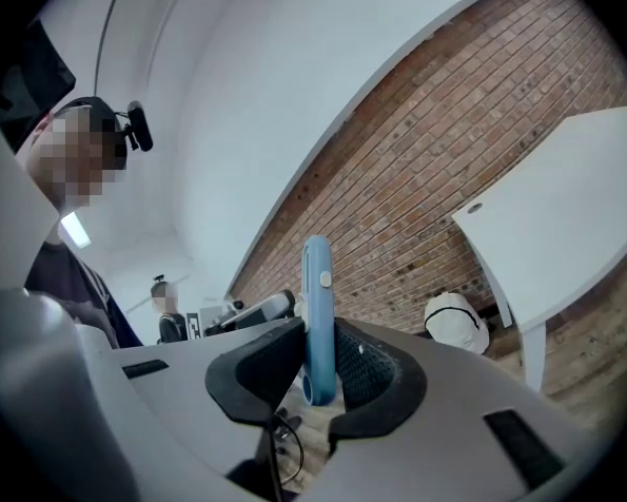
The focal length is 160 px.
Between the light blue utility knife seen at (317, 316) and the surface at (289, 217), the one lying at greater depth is the surface at (289, 217).
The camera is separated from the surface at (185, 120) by 109 centimetres.
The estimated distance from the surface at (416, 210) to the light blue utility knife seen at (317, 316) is 81 centimetres.
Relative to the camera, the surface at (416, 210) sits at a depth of 68 centimetres.
